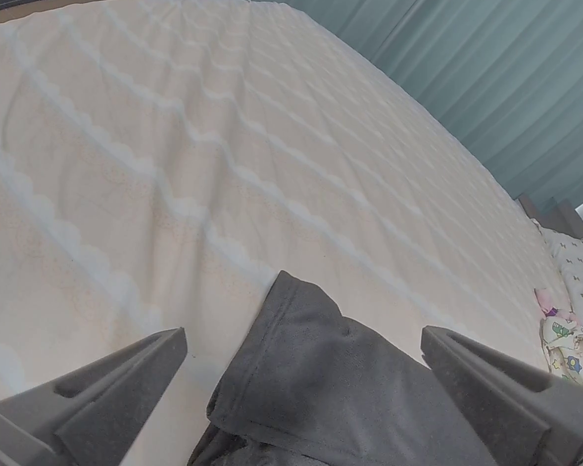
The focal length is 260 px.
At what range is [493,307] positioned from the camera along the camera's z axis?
1.137 feet

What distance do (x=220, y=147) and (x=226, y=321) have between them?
152mm

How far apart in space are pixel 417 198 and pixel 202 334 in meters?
0.372

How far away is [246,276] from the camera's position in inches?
6.93

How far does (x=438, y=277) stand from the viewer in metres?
0.301

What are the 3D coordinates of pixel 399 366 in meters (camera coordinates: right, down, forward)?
(0.086, 0.110, 0.188)

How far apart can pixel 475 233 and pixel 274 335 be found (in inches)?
19.75

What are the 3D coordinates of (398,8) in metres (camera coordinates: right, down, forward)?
(0.534, -1.110, 0.932)

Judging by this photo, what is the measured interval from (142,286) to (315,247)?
0.453ft

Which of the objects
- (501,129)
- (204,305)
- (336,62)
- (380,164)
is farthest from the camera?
(501,129)

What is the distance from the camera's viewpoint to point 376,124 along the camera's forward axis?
0.477 metres

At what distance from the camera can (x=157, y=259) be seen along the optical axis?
150mm

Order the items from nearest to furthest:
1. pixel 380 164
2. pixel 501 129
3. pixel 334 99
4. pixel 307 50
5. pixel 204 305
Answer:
pixel 204 305, pixel 380 164, pixel 334 99, pixel 307 50, pixel 501 129

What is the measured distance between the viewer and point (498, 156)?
1225mm

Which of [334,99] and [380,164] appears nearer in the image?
[380,164]

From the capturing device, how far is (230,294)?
16.4 centimetres

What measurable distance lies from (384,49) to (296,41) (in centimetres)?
87.9

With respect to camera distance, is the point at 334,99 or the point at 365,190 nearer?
the point at 365,190

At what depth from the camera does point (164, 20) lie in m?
0.294

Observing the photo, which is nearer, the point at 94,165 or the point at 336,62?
the point at 94,165

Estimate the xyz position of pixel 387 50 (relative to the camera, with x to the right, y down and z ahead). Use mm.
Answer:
(502, -952, 1094)

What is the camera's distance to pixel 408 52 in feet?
3.495

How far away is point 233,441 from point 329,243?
6.63 inches
